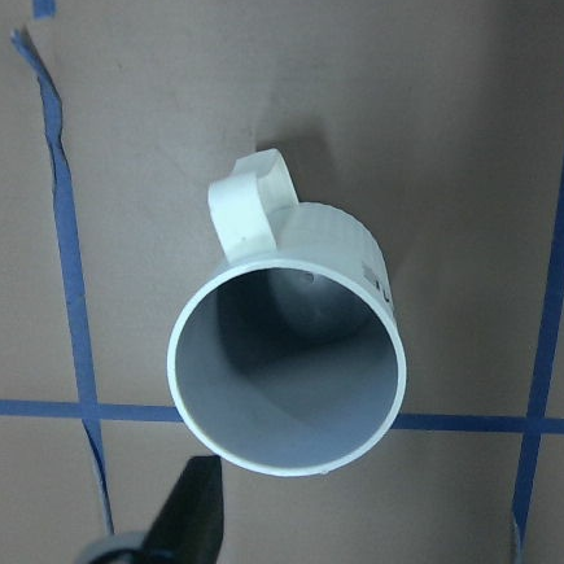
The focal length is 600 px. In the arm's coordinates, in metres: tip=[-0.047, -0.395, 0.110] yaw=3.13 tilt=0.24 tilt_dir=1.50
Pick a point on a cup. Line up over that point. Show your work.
Cup: pixel (280, 392)
Going straight down, the gripper lands at: (394, 397)
Error right in the image: about -0.044 m
Error up in the image: about -0.026 m
Image right, in the arm's axes = (cos(yaw), sin(yaw)) = (cos(3.13), sin(3.13)) = (-1.000, 0.012)
Image up, in the arm's axes = (-sin(yaw), cos(yaw)) = (-0.012, -1.000)
Move = error right * image right + error up * image up = -0.044 * (-1.000, 0.012) + (-0.026) * (-0.012, -1.000) = (0.044, 0.025) m
Goal = tip + move = (-0.047, -0.395) + (0.044, 0.025) = (-0.003, -0.370) m
Distance to move = sqrt(0.044^2 + 0.025^2) = 0.051 m
Lined up before moving (within 0.02 m)? 0.051 >= 0.02, so no
